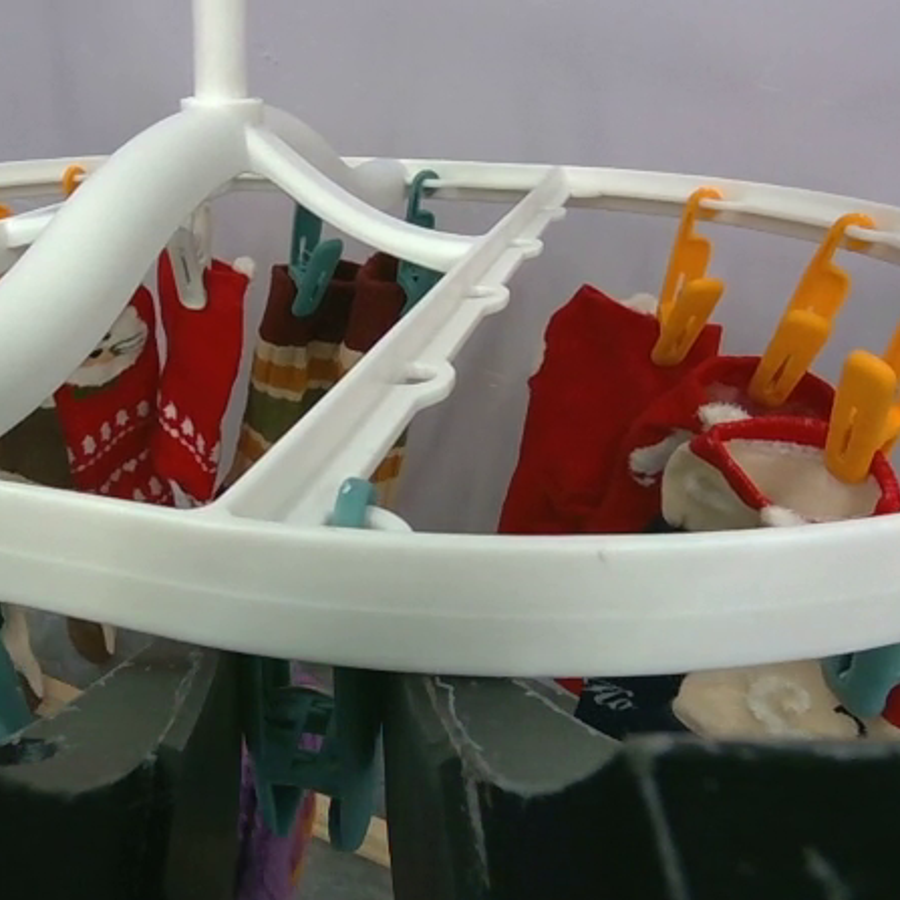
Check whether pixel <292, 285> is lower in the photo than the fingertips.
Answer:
No.
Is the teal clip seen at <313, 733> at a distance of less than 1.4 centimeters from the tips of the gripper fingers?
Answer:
No.
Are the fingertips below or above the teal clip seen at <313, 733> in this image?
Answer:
Above.
